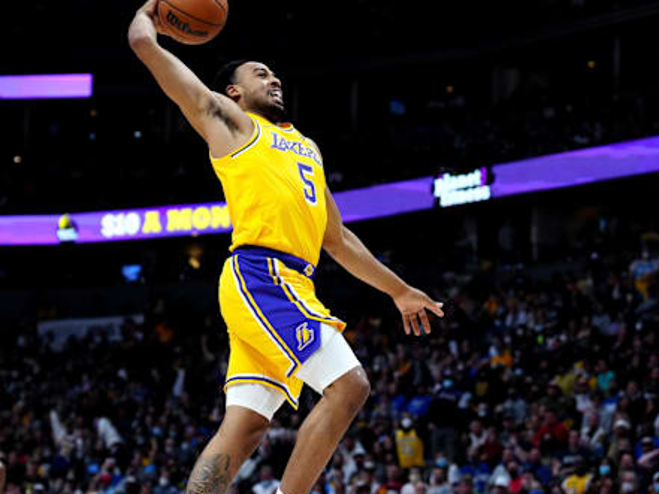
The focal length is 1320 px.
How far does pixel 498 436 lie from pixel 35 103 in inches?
876

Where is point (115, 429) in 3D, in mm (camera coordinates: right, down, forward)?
(-3810, 3252, 23436)

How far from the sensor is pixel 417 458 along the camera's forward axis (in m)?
17.5

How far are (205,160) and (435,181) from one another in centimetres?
759

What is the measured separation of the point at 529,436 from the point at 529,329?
432 cm

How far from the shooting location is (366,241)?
1241 inches

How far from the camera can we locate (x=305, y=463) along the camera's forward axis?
17.2 feet

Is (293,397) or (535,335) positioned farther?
(535,335)

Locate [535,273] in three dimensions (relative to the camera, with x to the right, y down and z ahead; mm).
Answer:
(3996, 520, 25789)

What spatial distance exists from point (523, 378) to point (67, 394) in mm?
11346

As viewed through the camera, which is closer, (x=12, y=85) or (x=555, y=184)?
(x=555, y=184)

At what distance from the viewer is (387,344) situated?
22.9 meters

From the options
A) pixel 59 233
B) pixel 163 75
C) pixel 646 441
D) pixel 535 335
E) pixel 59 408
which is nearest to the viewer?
pixel 163 75

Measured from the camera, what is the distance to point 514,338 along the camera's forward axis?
20.3 meters

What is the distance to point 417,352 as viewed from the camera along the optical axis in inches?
824

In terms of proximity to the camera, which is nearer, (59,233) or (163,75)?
(163,75)

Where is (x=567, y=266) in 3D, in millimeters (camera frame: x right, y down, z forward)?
(4472, 365, 25072)

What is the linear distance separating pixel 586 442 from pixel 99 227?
19620 mm

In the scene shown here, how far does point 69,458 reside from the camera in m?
21.9

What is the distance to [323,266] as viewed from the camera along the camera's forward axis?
27948mm

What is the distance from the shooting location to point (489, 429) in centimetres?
1688

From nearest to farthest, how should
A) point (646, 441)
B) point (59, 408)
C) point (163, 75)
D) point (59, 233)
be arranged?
point (163, 75) < point (646, 441) < point (59, 408) < point (59, 233)

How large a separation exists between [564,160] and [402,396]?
831 centimetres
